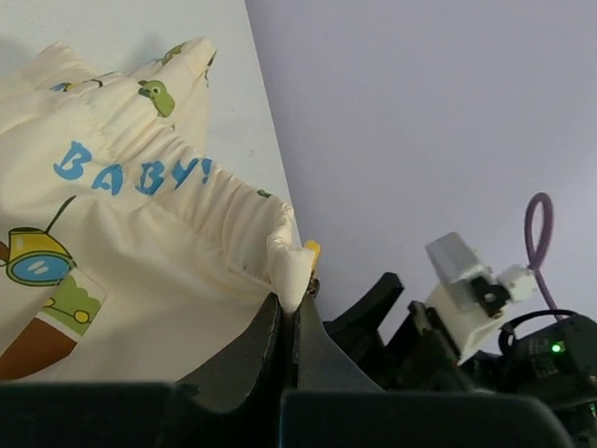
(1) How much distance separates the camera from the jacket at 110,234?
Solution: 8.3 inches
(2) how far is it point 492,418 to the jacket at 110,234
Solution: 8.1 inches
(3) What distance separates point 553,393 from the camera?
Solution: 12.0 inches
(4) I'd like the distance from the camera to point 195,10.
Solution: 21.3 inches
(5) How far is point 558,341 to point 300,329?
Solution: 10.3 inches
(6) Which is nearer to the camera, would you say: point 300,329 or point 585,257?
Solution: Point 300,329
(7) Tell me how far into the scene point 437,175 sits, measured from the camera.
Solution: 28.7 inches
